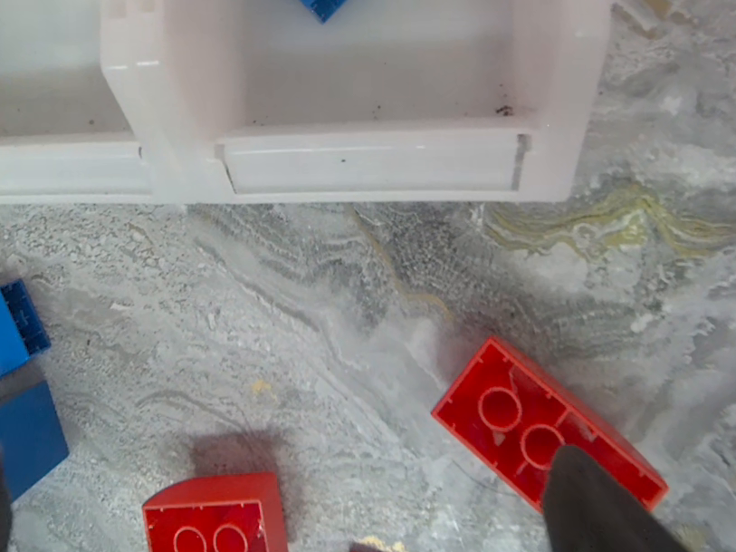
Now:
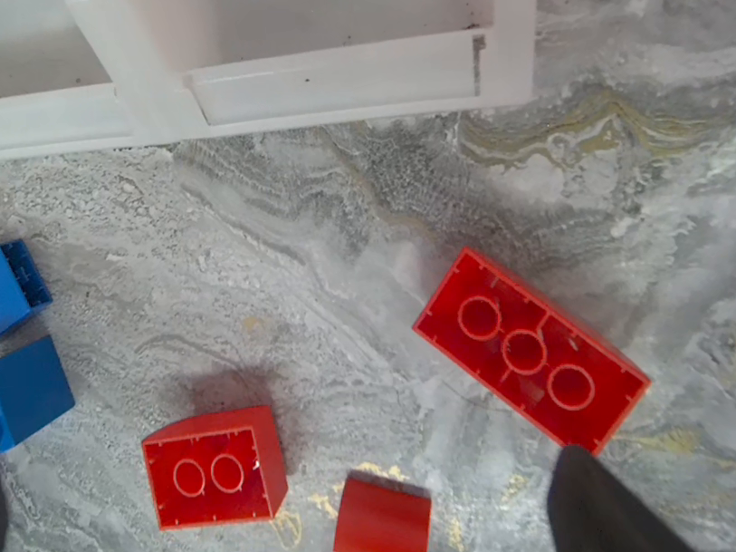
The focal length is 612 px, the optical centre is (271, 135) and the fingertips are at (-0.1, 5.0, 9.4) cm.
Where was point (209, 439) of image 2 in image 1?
[214, 509]
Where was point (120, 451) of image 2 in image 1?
[114, 506]
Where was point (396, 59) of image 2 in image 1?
[437, 150]
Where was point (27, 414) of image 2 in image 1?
[21, 465]
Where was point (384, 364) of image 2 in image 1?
[394, 439]
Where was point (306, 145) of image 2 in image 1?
[327, 211]
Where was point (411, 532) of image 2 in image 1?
out of view
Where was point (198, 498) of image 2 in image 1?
out of view
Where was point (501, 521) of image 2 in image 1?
out of view
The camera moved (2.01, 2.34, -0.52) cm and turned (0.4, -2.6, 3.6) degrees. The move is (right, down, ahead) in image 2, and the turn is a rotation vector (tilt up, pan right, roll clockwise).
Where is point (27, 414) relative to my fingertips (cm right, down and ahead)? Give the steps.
In image 1: (21, 465)
Lens distortion: small
With the camera's turn undone = (21, 465) rotated by (-0.4, 2.6, -3.6) degrees = (73, 479)
Disparity in y = 479 - 414 = 65 px
Pixels from centre = 479 - 135 = 344 px
Depth = (focal length × move down - pixels from centre × move ahead) / disparity = (612 × 2.34 - 344 × (-0.52)) / 65 = (1432.08 - (-178.88)) / 65 = 1610.96 / 65 = 24.8 cm
Right of the camera ≈ -9.9 cm
Down from the camera ≈ 10.6 cm
Offset = (right, down, depth) - fingertips = (-9.9, 10.6, 24.8) - (-0.1, 5.0, 9.4) = (-9.8, 5.6, 15.4) cm
Between the fingers? no
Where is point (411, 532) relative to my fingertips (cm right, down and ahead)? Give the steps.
In image 1: out of view, so can't triangulate
Depth ≈ 21.4 cm
Right of the camera ≈ 4.9 cm
Down from the camera ≈ 13.0 cm
Offset = (right, down, depth) - fingertips = (4.9, 13.0, 21.4) - (-0.1, 5.0, 9.4) = (5.0, 8.0, 12.0) cm
Between the fingers? no
